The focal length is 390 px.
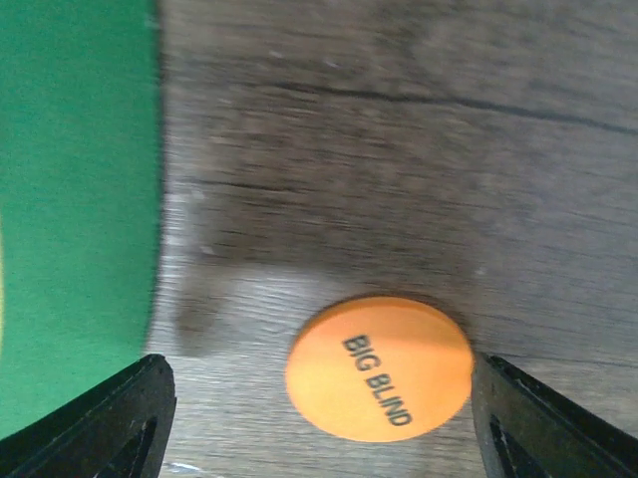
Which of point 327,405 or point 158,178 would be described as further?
point 327,405

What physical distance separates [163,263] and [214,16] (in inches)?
2.11

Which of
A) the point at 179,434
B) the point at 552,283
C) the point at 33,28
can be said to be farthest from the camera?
the point at 179,434

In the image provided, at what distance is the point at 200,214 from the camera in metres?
0.085

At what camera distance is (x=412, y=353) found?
97mm

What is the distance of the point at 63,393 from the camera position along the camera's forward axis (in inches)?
4.32

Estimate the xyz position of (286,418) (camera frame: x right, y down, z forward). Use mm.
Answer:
(-9, 53, 114)

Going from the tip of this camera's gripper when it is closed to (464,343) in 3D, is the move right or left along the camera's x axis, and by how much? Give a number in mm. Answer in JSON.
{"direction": "right", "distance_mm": 35}

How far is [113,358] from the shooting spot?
0.337ft

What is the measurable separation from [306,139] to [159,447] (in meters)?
0.076

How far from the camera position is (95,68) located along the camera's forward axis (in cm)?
7.0

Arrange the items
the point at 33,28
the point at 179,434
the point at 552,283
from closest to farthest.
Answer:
the point at 33,28 < the point at 552,283 < the point at 179,434

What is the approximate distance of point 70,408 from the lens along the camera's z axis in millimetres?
66

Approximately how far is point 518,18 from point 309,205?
50 mm

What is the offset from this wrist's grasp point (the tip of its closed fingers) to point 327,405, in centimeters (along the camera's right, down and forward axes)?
(0.1, 1.1, 1.1)

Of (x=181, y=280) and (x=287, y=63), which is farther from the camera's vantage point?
(x=181, y=280)

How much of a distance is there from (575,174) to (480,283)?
0.030m

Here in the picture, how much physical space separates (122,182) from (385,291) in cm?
6.3

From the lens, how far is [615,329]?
0.310ft

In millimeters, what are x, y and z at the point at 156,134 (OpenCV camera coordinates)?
(-32, -20, 76)

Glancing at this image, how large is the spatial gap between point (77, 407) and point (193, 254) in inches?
1.45

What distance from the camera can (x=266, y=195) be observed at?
3.24 inches

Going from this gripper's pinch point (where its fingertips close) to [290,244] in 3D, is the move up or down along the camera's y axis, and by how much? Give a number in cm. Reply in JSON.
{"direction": "up", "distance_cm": 3.3}

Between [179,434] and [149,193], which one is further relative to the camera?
[179,434]

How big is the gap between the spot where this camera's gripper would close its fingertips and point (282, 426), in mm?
32

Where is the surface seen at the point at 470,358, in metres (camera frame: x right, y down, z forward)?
(0.039, 0.030, 0.098)

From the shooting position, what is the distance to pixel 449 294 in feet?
0.301
